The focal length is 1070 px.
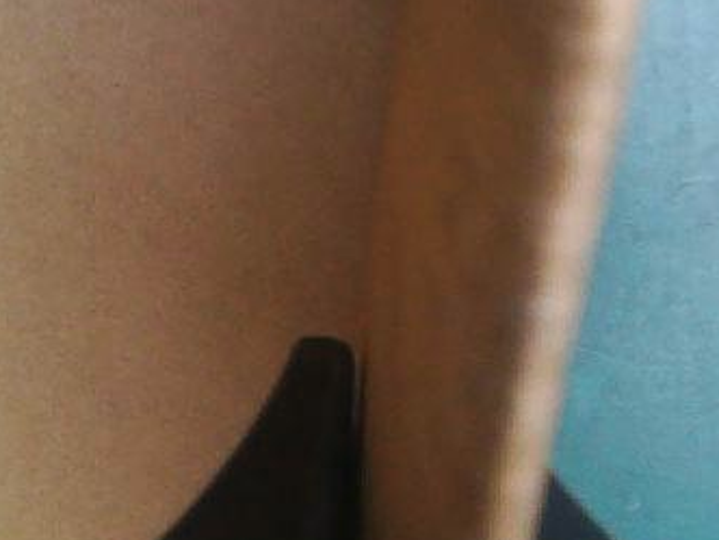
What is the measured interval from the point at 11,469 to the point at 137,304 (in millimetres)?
40

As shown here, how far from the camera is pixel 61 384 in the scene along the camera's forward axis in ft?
0.649

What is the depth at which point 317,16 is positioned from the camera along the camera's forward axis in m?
0.177

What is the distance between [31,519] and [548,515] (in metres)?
0.142

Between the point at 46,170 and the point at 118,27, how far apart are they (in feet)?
0.093

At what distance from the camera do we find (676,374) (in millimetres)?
196

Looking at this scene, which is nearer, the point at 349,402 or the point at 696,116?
the point at 349,402

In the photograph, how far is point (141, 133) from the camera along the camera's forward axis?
184 mm

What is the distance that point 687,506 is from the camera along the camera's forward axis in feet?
0.664

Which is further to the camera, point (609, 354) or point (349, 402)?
point (609, 354)

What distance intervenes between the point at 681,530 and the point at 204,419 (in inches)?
3.51

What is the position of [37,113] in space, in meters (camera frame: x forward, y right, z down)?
(0.184, -0.056, -0.027)

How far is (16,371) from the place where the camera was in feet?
0.648

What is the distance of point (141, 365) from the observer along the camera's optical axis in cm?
19.6

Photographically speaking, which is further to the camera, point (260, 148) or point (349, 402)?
point (260, 148)

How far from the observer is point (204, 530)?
84 mm

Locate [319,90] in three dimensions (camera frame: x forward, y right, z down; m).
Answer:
(0.181, -0.007, -0.031)
